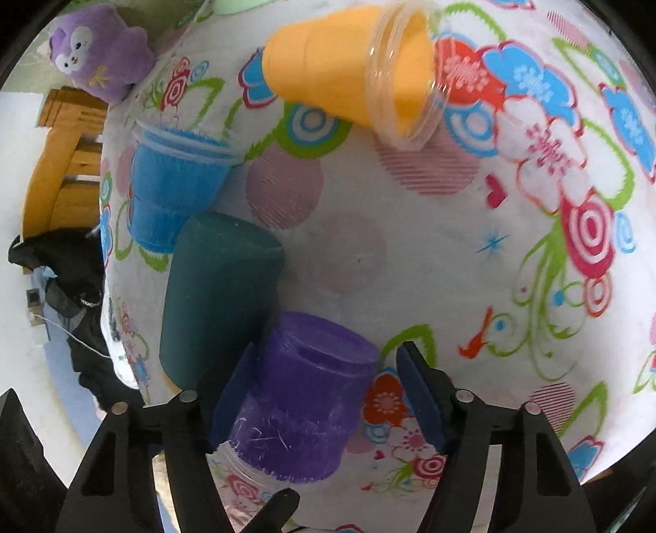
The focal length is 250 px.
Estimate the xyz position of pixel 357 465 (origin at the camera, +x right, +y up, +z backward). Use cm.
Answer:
(2.4, -14.0, -15.4)

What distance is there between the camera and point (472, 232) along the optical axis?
112 millimetres

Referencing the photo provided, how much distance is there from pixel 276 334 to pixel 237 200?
9.8 cm

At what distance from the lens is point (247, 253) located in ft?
0.352

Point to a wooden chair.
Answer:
[61,163]

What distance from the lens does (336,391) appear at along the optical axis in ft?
0.337

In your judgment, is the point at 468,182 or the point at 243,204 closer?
the point at 468,182

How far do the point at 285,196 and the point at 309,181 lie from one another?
1.7 cm

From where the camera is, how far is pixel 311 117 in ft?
0.434

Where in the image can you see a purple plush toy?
[102,53]

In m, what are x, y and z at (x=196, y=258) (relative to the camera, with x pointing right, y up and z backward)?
(-0.060, 0.010, -0.106)

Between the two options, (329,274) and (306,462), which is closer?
(306,462)

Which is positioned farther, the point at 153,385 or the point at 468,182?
the point at 153,385

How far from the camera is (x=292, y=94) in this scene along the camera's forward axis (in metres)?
0.104

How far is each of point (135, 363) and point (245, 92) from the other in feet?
1.078

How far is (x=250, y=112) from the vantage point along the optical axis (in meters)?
0.146

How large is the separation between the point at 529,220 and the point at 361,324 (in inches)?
4.43

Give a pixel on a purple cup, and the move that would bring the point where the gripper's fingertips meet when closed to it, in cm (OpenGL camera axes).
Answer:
(303, 393), offset (-1.1, -1.2, 2.9)

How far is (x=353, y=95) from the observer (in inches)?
2.95

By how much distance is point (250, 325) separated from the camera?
121 mm
